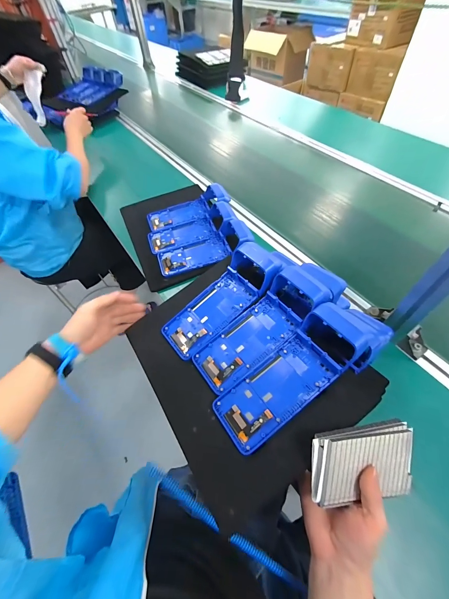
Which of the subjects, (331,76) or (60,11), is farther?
(331,76)

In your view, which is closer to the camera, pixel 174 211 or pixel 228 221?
pixel 228 221

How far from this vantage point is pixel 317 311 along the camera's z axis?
36.5 centimetres

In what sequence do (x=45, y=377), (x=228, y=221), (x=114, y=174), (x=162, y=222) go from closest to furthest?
(x=45, y=377) → (x=228, y=221) → (x=162, y=222) → (x=114, y=174)

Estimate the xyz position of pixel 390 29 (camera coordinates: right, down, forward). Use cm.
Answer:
(85.8, -139.6, 134.1)

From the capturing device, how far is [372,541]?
268 mm

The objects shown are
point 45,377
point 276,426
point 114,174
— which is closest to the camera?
point 276,426

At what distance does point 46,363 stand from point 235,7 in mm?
640

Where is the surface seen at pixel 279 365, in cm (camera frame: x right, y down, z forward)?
(8.0, 9.6, 37.5)

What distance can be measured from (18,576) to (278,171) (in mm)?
1347

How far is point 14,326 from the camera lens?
5.803 feet

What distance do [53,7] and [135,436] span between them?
2147 mm

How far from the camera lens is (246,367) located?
38.3 centimetres

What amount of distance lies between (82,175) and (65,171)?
0.082 meters

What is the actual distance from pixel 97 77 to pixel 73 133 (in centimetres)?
68.0

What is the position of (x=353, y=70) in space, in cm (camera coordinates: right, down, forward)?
(76.9, -136.9, 154.9)

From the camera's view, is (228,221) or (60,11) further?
(60,11)

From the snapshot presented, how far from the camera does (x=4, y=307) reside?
1701 mm

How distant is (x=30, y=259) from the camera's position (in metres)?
0.930

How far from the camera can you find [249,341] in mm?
407

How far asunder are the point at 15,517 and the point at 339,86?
9.015ft

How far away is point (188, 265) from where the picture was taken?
0.613 meters

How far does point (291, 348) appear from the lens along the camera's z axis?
0.381m
